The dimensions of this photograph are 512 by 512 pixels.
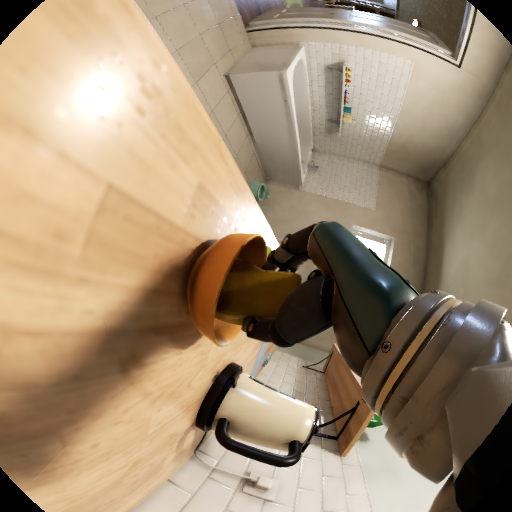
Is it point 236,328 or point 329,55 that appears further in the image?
point 329,55

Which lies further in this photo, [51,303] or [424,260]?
[424,260]

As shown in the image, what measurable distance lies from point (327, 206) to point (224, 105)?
1751 millimetres

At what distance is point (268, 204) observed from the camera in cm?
266.8

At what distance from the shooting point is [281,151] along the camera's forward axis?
2.016 meters

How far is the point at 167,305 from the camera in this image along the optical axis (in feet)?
0.517

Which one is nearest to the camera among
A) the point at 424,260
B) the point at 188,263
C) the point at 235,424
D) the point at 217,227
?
the point at 188,263

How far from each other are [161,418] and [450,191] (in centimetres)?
295.6

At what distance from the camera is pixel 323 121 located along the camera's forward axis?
205.5 centimetres

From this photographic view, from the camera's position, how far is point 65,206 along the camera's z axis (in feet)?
0.199

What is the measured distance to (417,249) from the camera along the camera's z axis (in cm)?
201.7

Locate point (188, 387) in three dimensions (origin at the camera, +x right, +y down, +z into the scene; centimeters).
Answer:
(-9.6, 18.7, 23.0)

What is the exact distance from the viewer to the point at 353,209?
2.358m

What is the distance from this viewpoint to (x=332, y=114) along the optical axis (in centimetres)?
188.3

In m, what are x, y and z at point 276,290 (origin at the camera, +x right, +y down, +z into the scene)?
(0.019, 0.032, 0.182)

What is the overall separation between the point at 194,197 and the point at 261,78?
1.651 metres

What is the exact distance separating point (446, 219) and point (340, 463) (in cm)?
257.8

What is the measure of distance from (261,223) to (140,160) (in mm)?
245

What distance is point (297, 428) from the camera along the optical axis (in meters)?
0.267

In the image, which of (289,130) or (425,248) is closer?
(289,130)

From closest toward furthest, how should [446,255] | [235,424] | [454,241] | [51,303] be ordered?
[51,303] < [235,424] < [454,241] < [446,255]

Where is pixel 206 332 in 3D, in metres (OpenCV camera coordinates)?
(-0.042, 0.064, 0.156)

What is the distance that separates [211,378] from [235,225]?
0.273m
